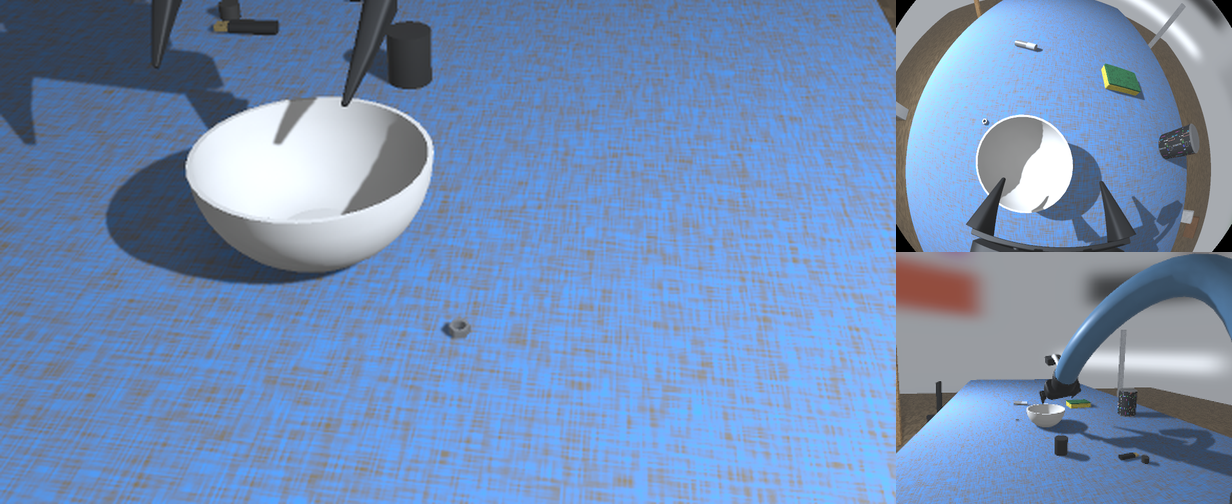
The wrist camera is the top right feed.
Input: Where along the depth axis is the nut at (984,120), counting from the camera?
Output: It's roughly 199 mm from the lens.
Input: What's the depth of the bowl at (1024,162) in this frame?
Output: Estimated at 192 mm.
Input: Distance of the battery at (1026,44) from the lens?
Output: I'd say 261 mm.
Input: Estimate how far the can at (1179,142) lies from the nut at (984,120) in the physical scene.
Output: The distance is about 430 mm.
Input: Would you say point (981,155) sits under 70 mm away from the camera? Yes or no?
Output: no
